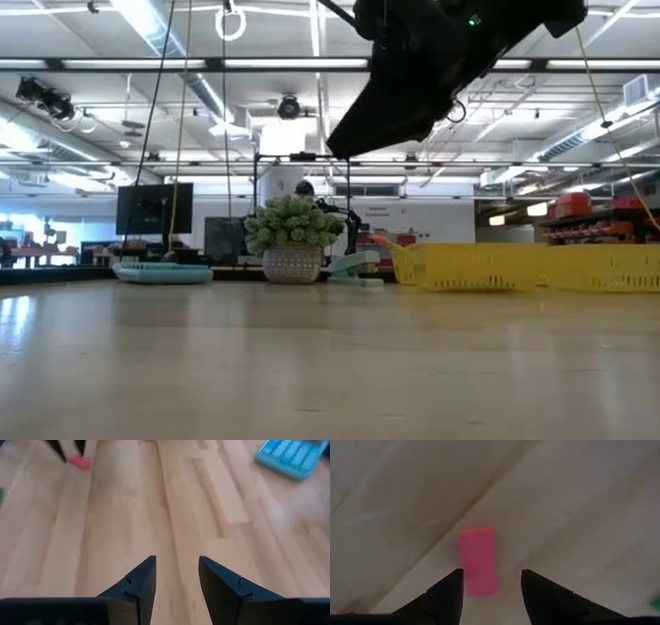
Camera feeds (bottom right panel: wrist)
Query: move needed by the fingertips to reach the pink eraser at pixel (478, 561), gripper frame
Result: 0.010 m left, 0.007 m up, 0.009 m forward.
